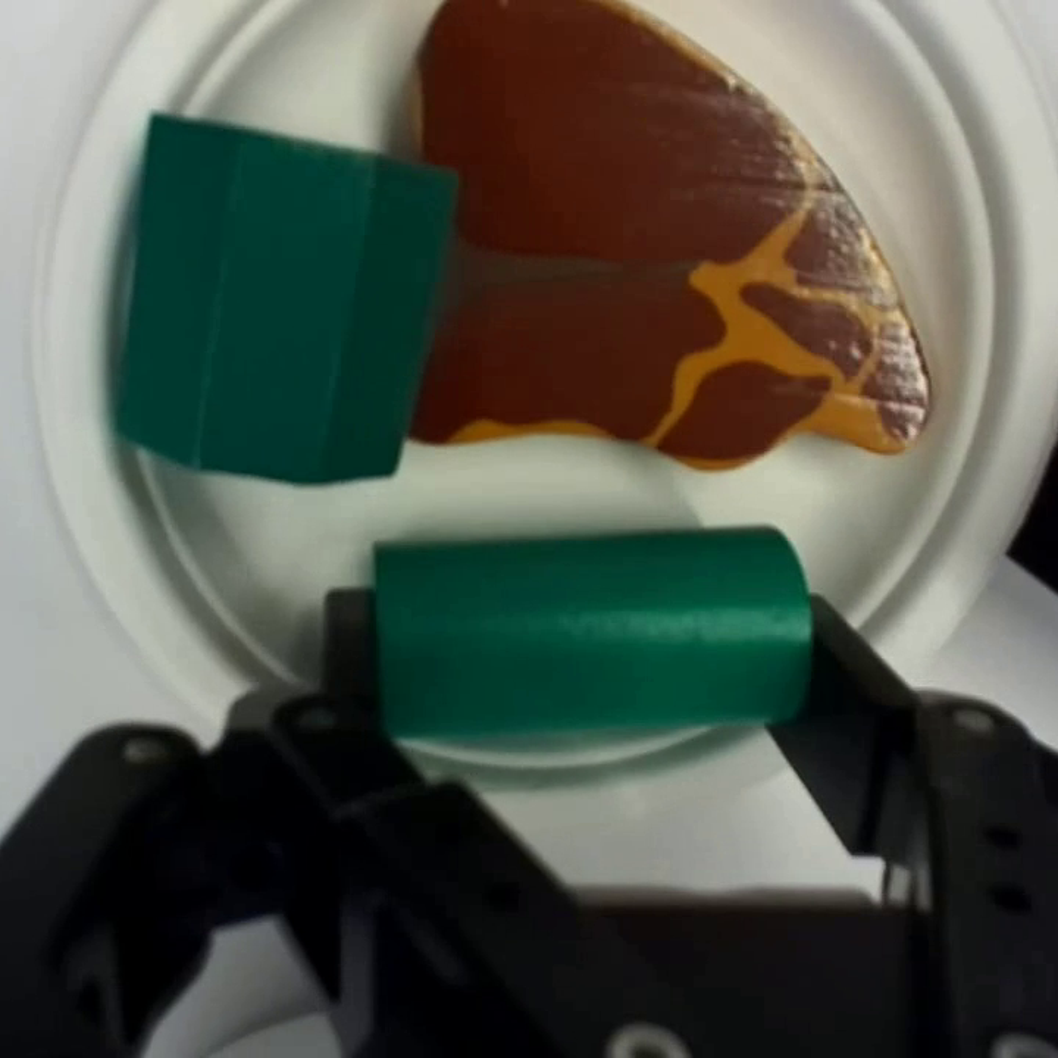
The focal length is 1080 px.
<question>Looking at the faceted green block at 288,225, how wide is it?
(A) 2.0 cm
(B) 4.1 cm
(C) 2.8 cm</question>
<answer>B</answer>
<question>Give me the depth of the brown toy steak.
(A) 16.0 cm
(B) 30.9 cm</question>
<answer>A</answer>
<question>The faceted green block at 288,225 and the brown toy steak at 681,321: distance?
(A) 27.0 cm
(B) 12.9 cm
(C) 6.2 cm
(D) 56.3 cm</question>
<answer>C</answer>
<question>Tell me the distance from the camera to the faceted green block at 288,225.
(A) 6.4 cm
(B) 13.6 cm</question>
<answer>B</answer>
